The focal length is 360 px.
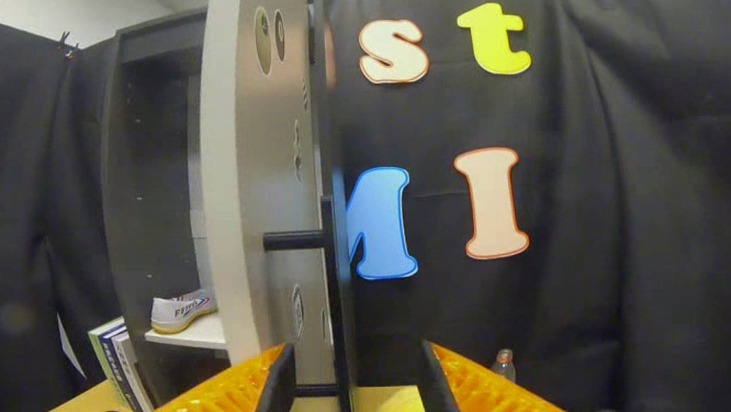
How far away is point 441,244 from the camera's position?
93.0cm

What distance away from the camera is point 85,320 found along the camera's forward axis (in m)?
0.81

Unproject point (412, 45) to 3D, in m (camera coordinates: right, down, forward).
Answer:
(0.135, -0.532, 0.941)

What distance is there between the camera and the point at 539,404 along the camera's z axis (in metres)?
0.09

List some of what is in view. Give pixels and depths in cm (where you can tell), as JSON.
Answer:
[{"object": "pale shelf", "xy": [197, 334], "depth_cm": 46.3}, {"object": "shoe cabinet door", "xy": [268, 235]}, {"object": "small bottle", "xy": [502, 364]}, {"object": "dark shoe cabinet", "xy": [146, 180], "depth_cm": 51.6}]

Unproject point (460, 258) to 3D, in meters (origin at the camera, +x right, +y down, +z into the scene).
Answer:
(0.253, 0.161, 0.926)

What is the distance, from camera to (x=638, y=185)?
0.78m

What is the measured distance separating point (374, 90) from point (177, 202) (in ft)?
2.03

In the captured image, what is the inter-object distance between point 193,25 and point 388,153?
614 millimetres

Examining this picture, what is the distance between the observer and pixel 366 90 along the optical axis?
0.95m

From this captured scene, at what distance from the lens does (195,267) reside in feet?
2.13

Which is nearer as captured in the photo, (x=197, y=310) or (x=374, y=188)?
(x=197, y=310)

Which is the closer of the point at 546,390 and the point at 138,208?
the point at 138,208

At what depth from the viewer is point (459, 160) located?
3.039 ft

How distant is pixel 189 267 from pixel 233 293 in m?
0.56

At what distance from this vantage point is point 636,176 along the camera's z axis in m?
0.78

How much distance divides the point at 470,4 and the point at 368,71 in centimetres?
43.4
